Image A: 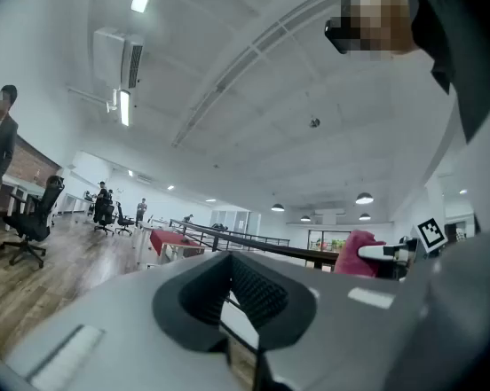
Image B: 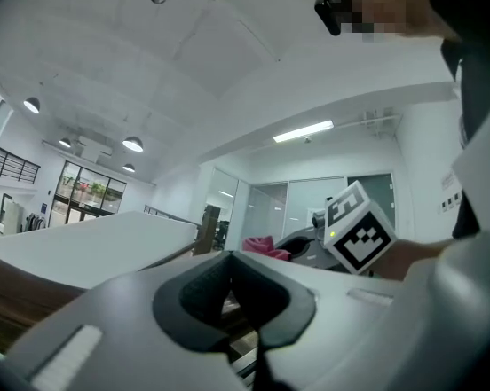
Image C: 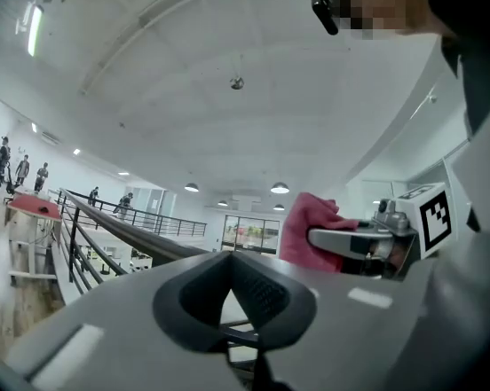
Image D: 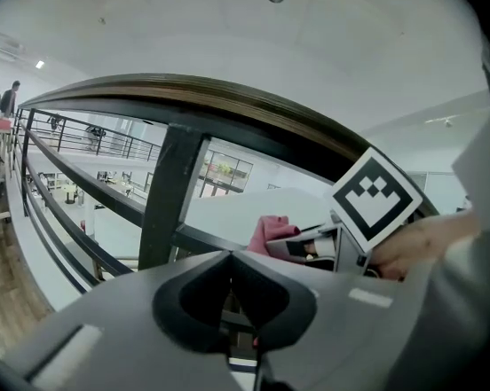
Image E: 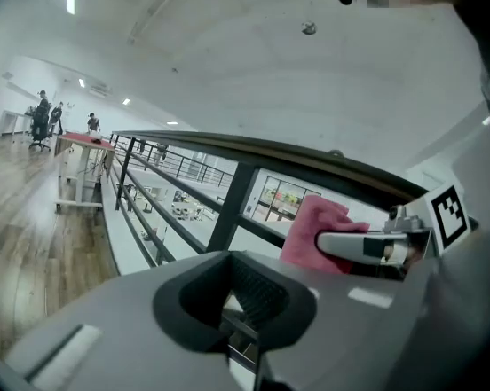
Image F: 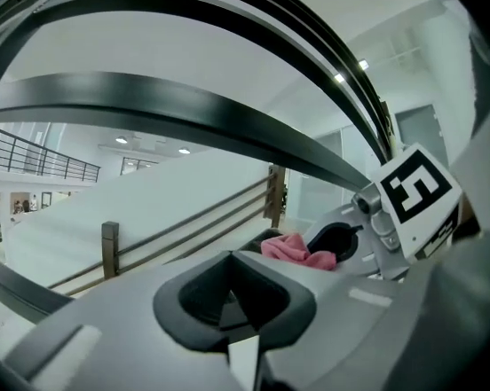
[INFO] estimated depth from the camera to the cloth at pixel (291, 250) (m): 0.15
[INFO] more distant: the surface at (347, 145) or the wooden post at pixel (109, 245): surface at (347, 145)
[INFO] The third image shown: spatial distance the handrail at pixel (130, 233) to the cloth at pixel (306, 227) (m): 0.56
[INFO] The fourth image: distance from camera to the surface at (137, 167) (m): 4.01
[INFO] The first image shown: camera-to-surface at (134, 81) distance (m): 1.15
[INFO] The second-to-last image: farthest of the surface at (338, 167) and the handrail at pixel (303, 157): handrail at pixel (303, 157)
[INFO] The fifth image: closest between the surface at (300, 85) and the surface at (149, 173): surface at (300, 85)
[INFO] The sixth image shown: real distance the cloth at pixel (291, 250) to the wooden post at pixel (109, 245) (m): 1.59
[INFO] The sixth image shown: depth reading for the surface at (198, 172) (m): 1.39
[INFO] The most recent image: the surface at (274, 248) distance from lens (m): 0.15
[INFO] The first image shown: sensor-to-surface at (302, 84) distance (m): 1.80
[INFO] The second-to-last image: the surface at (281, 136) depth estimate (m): 4.94
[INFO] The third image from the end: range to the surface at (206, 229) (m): 1.64
